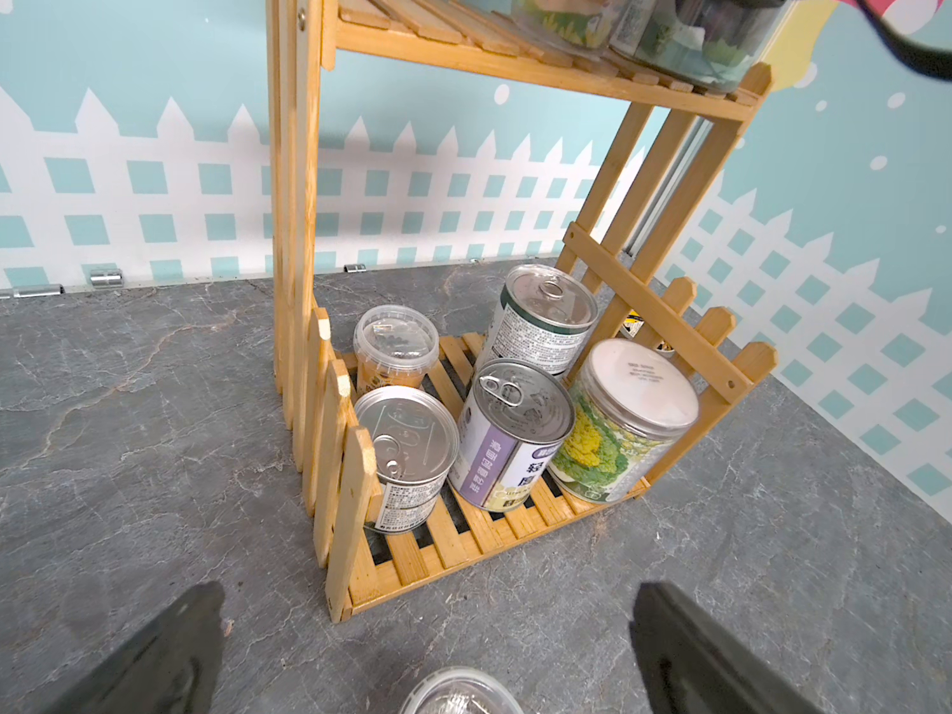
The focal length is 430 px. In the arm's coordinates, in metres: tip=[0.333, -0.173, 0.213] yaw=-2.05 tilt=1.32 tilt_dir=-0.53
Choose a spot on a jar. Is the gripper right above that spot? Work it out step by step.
Jar: pixel (634, 395)
Spot straight below the gripper: below the image
Offset right in the image ≈ 0.169 m
Offset up in the image ≈ 0.177 m
Image right, in the arm's axes = (cos(yaw), sin(yaw)) = (cos(-2.05), sin(-2.05)) = (-0.461, -0.887)
Image up, in the arm's axes = (-sin(yaw), cos(yaw)) = (0.887, -0.461)
Move = offset right × image right + offset up × image up = 0.169 × (-0.461, -0.887) + 0.177 × (0.887, -0.461) = (0.079, -0.232) m
Target = tip + move = (0.333, -0.173) + (0.079, -0.232) = (0.412, -0.405) m
Distance to move = √(0.079² + (-0.232)²) = 0.245 m
Lined up (within 0.02 m)? 0.245 ≥ 0.02, so no
